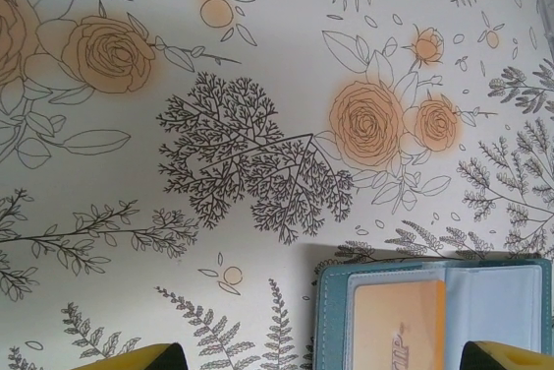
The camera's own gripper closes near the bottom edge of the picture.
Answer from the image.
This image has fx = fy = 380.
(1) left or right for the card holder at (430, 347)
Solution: right
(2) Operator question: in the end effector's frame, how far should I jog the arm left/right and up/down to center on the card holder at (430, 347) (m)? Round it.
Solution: right by 0.05 m and down by 0.06 m
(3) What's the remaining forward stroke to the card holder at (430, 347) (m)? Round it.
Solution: 0.07 m
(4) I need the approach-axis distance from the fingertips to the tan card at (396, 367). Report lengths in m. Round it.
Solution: 0.06 m
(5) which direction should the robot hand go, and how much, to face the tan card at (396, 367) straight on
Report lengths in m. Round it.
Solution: right by 0.03 m and down by 0.06 m
